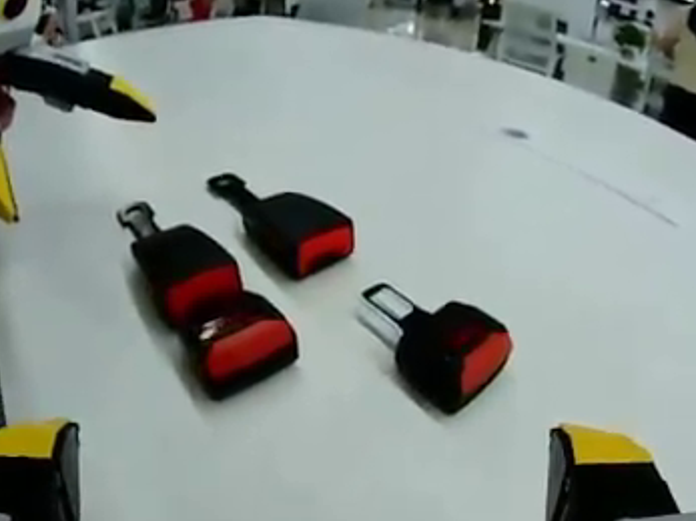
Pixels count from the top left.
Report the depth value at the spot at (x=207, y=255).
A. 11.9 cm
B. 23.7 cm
B.
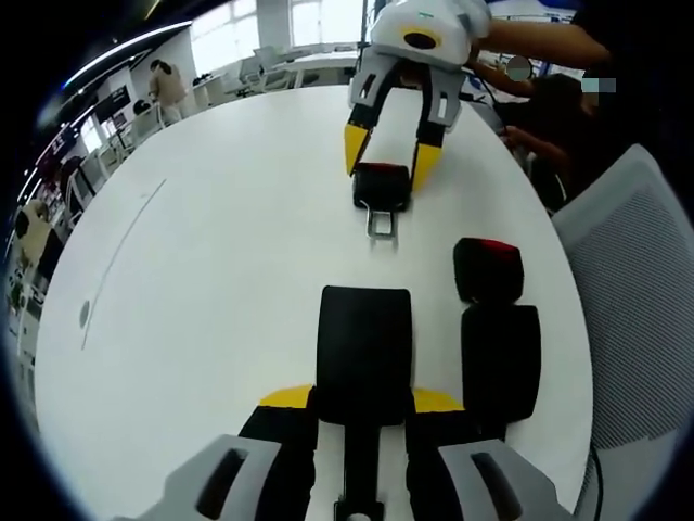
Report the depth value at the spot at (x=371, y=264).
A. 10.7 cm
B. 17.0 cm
B.
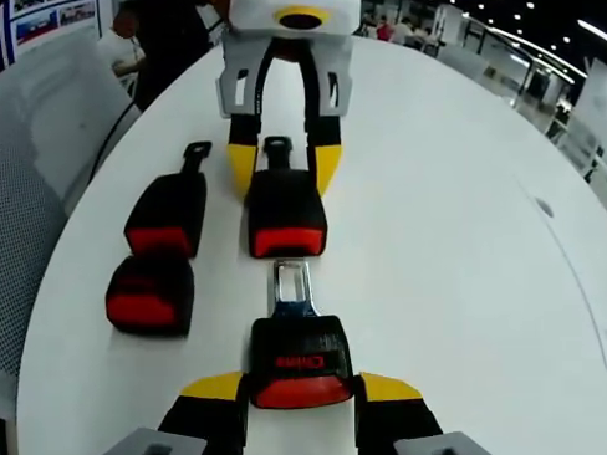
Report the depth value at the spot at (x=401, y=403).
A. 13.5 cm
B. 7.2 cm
B.
